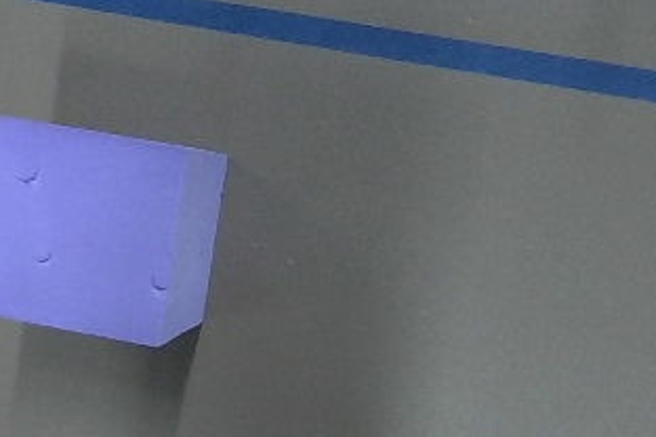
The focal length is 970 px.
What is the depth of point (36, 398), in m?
0.36
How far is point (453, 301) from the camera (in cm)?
33.0
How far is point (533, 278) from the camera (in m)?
0.33
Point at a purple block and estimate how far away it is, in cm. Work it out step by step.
Pixel: (95, 230)
Edge pixels: (80, 330), (112, 135)
Size in the image = sqrt((112 - 80)**2 + (330 - 135)**2) = 198 px
Real size ~ 5.8 cm
Distance from the camera = focal length * real size / size in the image = 970 * 5.8 / 198 = 28.4 cm
